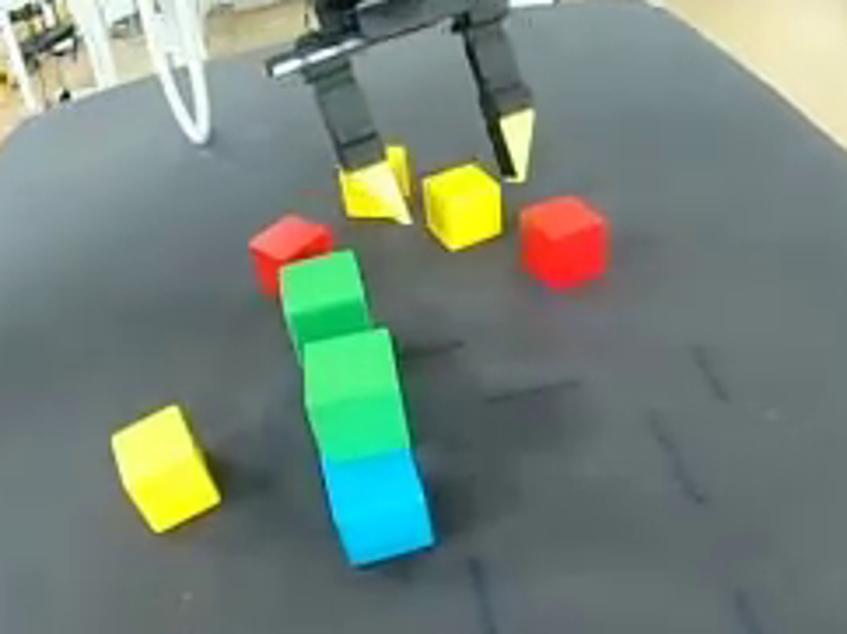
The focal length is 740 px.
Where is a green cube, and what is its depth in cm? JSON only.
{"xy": [358, 415], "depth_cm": 22.7}
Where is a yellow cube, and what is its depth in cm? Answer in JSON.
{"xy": [162, 467], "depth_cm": 24.8}
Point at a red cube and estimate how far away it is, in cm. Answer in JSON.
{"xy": [295, 236], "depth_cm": 34.2}
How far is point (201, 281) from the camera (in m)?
0.37
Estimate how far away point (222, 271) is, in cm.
37.9
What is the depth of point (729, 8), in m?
3.03
